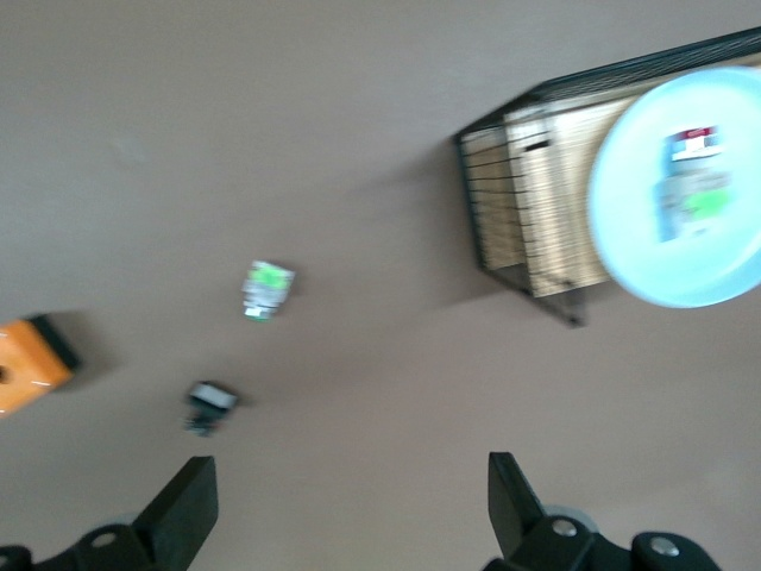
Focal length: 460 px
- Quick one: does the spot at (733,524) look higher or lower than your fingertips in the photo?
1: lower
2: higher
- 1
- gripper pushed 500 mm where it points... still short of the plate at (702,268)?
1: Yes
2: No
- 2
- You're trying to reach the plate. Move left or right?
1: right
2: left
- 1
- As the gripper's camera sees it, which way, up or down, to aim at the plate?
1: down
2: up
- 2
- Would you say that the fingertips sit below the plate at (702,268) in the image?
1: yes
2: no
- 1
